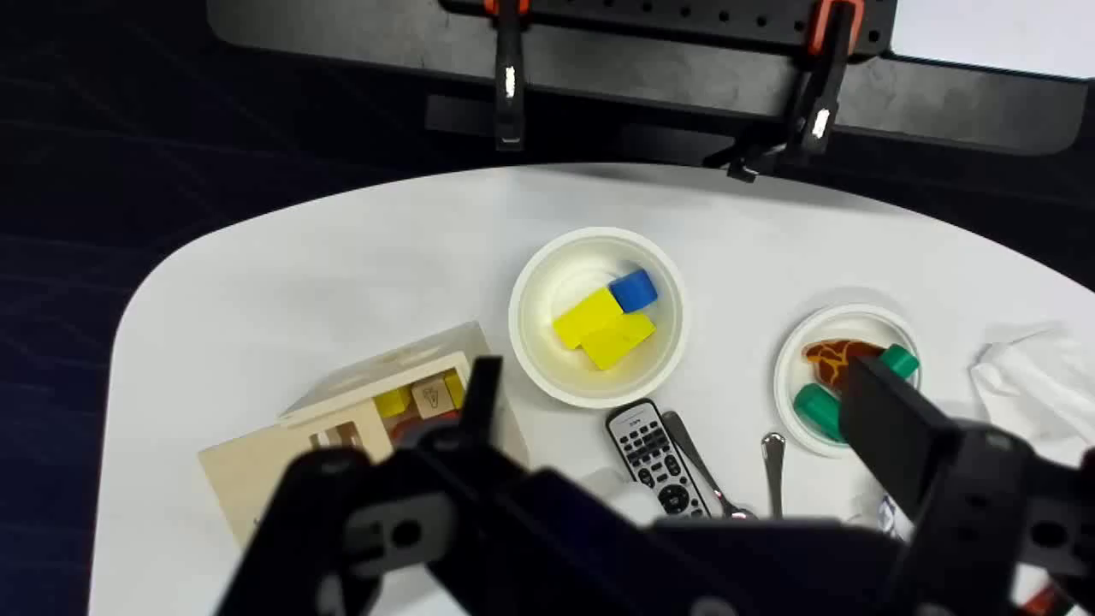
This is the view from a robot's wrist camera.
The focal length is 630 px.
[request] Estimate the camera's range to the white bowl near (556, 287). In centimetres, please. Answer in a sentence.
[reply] The distance from the camera to the white bowl near (556, 287) is 58.0 centimetres.
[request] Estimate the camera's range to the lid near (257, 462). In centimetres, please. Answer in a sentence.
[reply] The distance from the camera to the lid near (257, 462) is 44.8 centimetres.
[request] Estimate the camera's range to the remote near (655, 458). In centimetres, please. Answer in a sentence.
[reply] The distance from the camera to the remote near (655, 458) is 57.9 centimetres.
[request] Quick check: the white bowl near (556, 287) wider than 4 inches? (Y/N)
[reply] Y
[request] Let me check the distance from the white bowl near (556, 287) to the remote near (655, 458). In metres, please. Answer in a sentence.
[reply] A string stretched from the white bowl near (556, 287) to the remote near (655, 458) would measure 0.182 metres.
